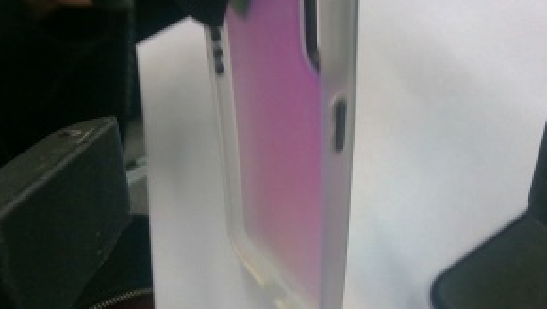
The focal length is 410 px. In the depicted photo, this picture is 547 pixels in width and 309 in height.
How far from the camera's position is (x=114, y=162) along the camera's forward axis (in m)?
0.082

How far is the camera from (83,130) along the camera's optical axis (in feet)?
0.258

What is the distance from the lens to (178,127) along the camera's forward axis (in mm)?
381

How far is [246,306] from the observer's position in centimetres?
24.0

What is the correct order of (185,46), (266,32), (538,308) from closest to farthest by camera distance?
(266,32) < (538,308) < (185,46)

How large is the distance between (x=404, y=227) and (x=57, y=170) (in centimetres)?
20.0

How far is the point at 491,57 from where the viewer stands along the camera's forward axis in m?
0.286

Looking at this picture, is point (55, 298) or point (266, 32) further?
point (266, 32)

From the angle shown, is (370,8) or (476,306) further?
(370,8)

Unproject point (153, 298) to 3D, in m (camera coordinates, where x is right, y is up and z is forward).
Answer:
(-0.076, -0.092, 0.271)

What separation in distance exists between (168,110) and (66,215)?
0.345m

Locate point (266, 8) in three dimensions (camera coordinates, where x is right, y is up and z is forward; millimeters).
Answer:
(-2, 41, 113)

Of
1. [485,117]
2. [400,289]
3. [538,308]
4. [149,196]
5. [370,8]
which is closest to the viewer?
[538,308]

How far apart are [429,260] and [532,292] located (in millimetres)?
50

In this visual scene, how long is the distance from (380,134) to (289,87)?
6.92 inches

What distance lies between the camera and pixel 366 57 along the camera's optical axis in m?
0.341

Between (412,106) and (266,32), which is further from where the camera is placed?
(412,106)

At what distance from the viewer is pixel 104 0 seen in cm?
22.5

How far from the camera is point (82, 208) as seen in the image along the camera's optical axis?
73mm

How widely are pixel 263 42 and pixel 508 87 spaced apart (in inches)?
8.44

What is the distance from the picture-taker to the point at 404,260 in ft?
0.716

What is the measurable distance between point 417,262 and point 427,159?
2.74 inches

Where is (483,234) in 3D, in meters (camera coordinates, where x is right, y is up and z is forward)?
(0.111, -0.042, 0.210)
